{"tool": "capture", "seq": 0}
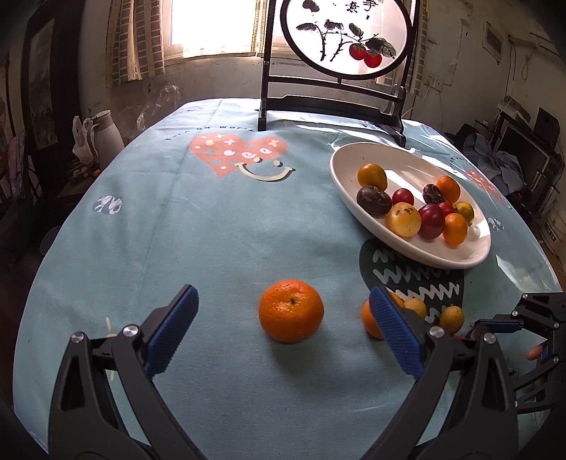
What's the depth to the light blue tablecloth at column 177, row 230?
196 mm.

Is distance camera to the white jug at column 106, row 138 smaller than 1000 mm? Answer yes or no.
Yes.

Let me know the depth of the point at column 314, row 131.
401 mm.

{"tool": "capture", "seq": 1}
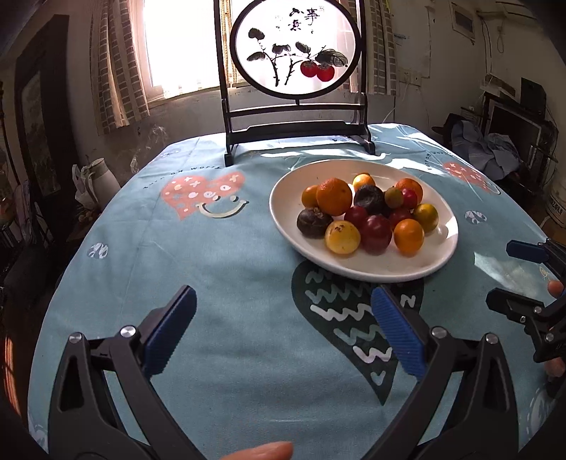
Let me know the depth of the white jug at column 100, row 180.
669 mm.

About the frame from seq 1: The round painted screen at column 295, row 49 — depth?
378 mm.

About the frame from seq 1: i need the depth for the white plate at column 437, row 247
217 mm.

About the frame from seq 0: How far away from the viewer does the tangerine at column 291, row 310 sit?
127 mm.

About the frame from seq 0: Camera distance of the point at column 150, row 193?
224 mm.

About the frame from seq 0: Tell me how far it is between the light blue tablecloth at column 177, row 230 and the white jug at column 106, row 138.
782 mm.

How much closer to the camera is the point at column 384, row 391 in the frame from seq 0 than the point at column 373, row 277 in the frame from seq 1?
62 mm.

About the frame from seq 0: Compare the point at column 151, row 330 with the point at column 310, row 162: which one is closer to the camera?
The point at column 151, row 330.

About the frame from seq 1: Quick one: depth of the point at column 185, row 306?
98 mm.

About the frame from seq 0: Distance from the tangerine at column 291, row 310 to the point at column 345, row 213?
148 mm.

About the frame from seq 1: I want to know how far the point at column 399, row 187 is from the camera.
282 mm.

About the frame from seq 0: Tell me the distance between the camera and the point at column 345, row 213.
242 mm.

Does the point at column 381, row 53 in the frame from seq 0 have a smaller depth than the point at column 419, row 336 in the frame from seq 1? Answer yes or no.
No.

